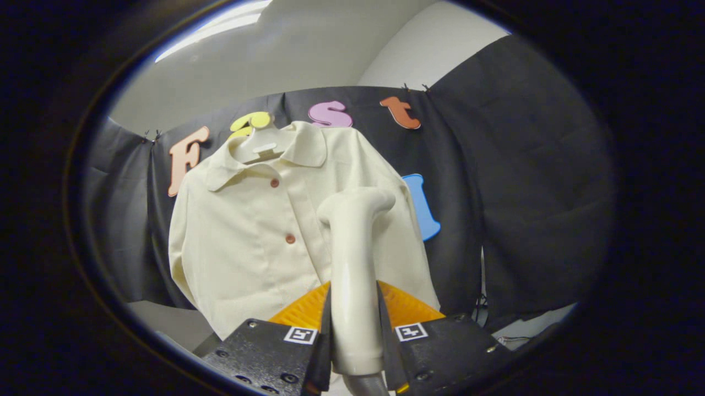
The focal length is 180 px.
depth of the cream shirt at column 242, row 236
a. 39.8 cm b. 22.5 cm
b. 22.5 cm
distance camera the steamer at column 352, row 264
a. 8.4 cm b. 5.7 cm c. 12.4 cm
c. 12.4 cm
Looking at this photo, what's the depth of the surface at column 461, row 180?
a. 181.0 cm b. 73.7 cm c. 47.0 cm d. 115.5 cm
b. 73.7 cm
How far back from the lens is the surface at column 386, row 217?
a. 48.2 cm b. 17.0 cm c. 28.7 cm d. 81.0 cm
c. 28.7 cm
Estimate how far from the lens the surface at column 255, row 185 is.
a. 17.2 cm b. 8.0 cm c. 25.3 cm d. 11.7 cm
c. 25.3 cm
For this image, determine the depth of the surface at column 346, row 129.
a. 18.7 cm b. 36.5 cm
b. 36.5 cm
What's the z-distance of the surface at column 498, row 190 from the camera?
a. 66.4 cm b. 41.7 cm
a. 66.4 cm
